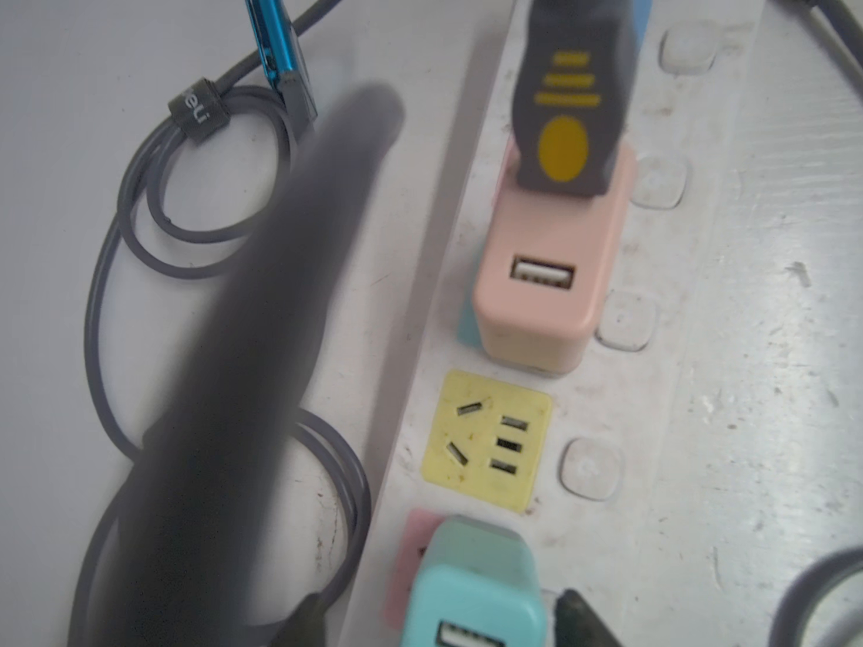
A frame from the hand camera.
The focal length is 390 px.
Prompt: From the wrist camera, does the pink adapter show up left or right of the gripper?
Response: right

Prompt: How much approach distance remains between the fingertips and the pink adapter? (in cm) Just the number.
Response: 3.2

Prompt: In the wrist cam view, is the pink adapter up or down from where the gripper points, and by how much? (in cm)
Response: up 7.1

